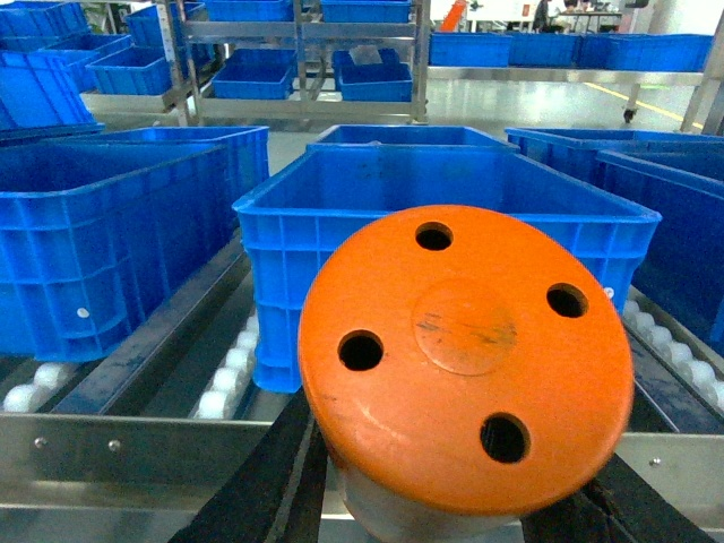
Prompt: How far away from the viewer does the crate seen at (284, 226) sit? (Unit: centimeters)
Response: 33.3 centimeters

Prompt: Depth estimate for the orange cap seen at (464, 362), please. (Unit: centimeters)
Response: 6.1 centimeters

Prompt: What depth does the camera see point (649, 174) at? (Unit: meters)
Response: 0.605 meters

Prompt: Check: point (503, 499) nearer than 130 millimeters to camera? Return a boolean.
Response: true

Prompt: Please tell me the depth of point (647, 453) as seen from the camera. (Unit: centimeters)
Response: 33.1 centimeters

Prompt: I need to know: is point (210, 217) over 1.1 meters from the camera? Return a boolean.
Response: false

